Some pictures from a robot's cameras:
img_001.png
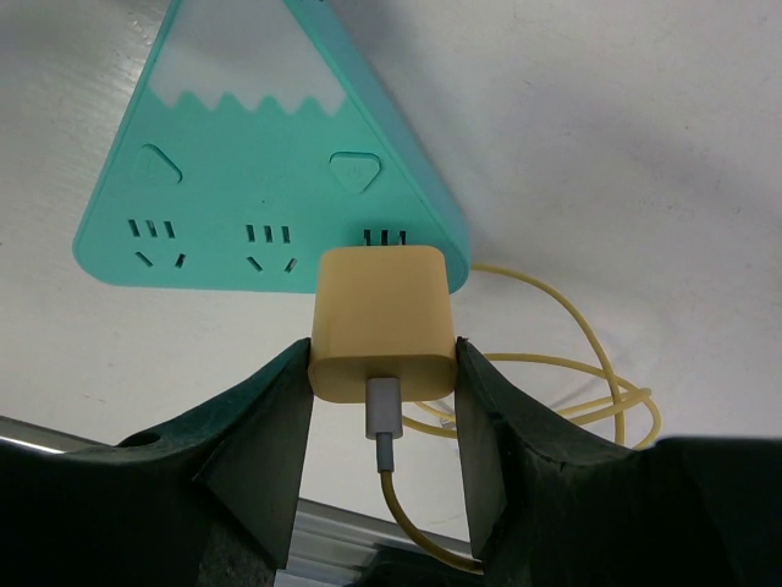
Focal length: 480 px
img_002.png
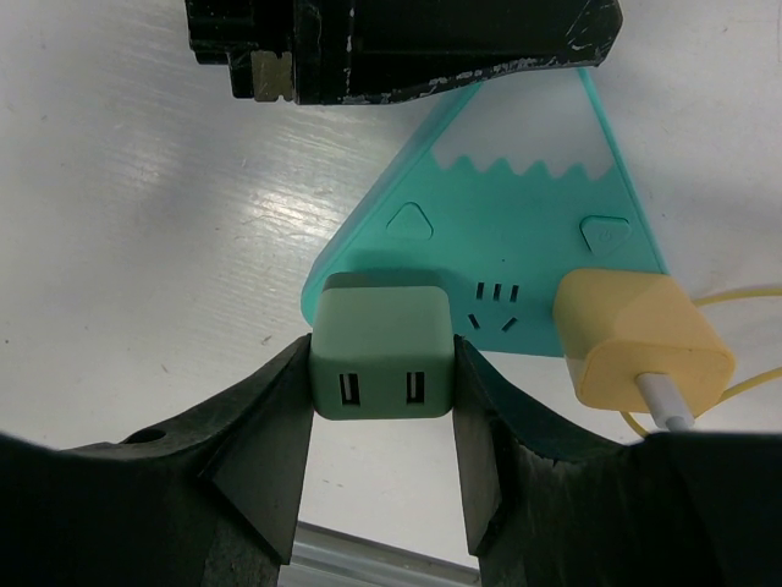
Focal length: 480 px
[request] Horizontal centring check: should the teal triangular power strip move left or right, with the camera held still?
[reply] left
